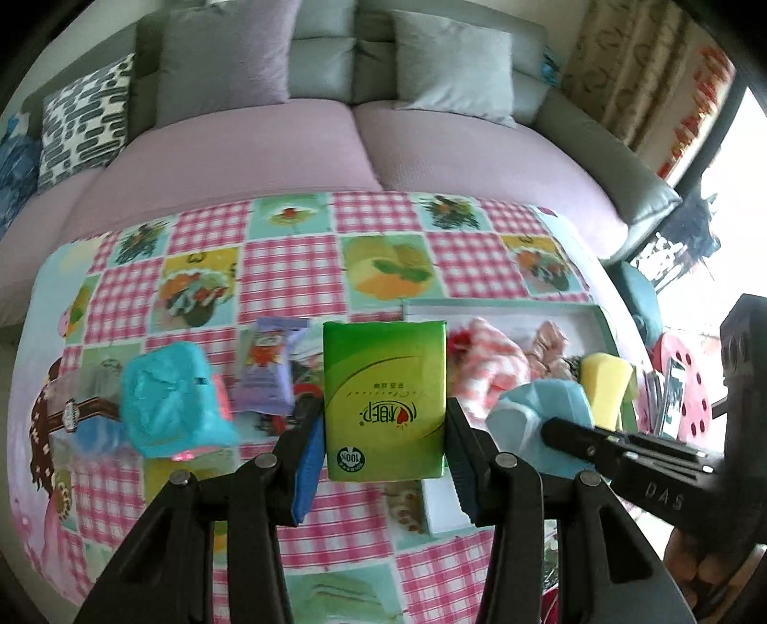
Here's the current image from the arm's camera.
The green tissue pack has a width of 0.044 m.
The purple packet appears at a camera distance of 0.240 m.
Between the green tissue pack at (x=384, y=371) and the purple packet at (x=264, y=384), the distance is 0.175 m.
